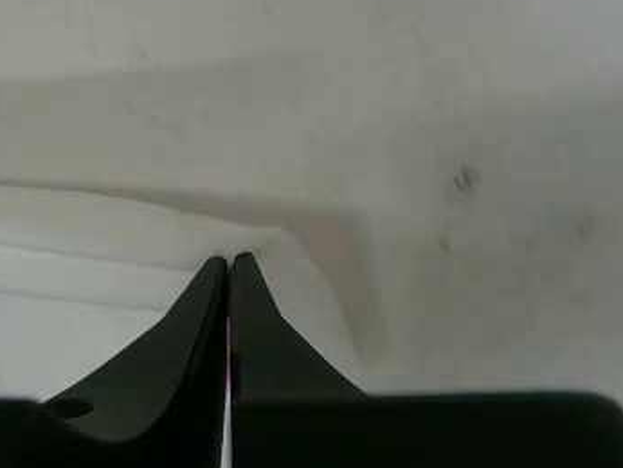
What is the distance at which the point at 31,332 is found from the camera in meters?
0.295

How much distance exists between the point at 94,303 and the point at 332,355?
0.101m

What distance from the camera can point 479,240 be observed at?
0.200 m

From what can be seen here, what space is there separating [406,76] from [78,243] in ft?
0.472

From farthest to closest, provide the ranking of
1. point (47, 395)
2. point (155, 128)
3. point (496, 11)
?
point (47, 395) → point (155, 128) → point (496, 11)

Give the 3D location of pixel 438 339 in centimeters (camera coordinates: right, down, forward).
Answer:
(3.7, 3.0, 21.3)

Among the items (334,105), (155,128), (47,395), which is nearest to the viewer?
(334,105)

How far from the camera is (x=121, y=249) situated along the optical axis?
259 mm

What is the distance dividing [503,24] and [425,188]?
0.049 metres

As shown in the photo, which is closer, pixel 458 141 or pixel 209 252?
pixel 458 141

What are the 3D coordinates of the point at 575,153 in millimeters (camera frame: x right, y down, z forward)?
(66, -20, 182)

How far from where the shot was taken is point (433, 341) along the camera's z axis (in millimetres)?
214

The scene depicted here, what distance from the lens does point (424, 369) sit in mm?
218

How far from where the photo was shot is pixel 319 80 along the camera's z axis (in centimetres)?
20.7

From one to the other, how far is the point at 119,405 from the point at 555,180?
0.142m

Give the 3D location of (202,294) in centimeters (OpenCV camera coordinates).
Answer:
(-1.9, 1.0, 12.0)

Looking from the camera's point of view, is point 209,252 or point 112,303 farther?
point 112,303

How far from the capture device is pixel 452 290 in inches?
8.16

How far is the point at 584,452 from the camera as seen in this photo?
0.034 metres

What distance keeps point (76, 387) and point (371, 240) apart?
0.141m

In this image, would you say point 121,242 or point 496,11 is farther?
point 121,242

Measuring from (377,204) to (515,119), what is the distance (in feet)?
0.152

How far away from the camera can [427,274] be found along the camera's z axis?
0.209 m
